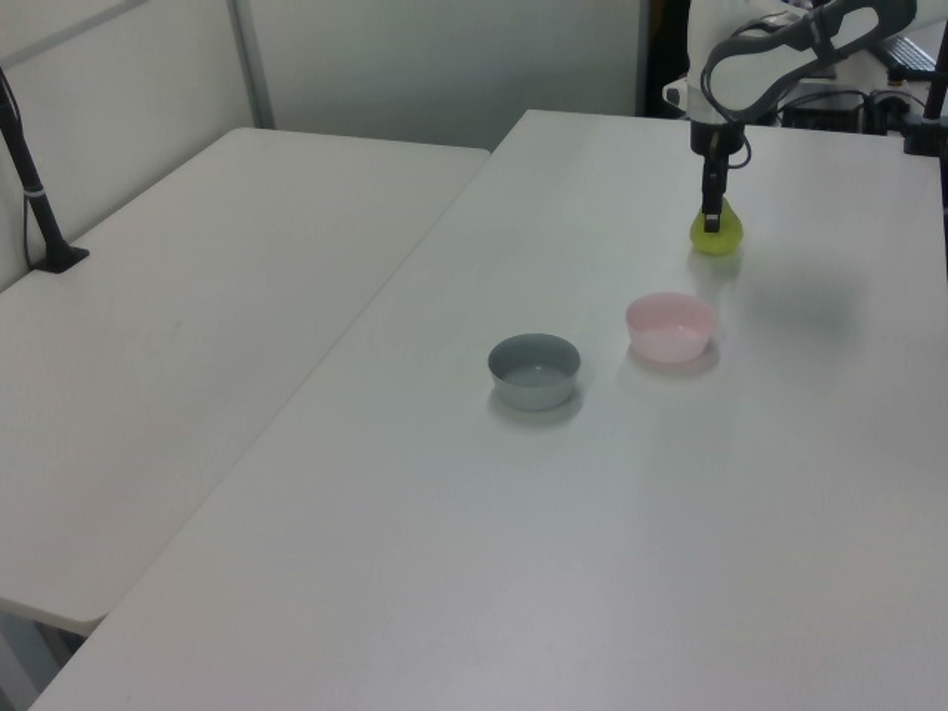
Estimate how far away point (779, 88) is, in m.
1.070
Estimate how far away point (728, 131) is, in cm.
125.4
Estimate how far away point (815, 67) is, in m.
1.034
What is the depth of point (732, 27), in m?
1.159
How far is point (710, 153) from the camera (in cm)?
127.8
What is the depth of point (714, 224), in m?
1.327
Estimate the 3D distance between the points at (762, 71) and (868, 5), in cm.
13.4
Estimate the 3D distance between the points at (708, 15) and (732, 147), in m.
0.193
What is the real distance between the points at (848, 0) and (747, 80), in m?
0.137
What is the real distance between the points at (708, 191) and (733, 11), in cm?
24.4
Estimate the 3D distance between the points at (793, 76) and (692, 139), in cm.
24.7
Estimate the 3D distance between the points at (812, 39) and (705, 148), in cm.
27.3
